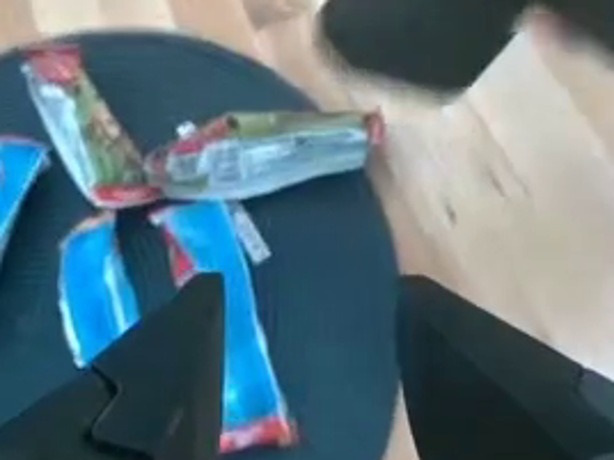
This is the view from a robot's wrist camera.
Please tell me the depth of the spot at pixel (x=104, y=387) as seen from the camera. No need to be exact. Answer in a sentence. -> In this image, the depth of the spot at pixel (x=104, y=387) is roughly 7 centimeters.
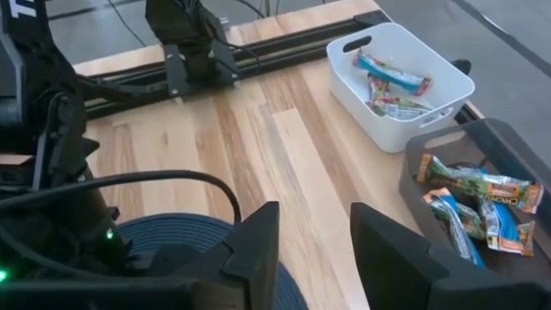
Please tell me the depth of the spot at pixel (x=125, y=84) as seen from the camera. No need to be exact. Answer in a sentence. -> In this image, the depth of the spot at pixel (x=125, y=84) is roughly 60 centimeters.
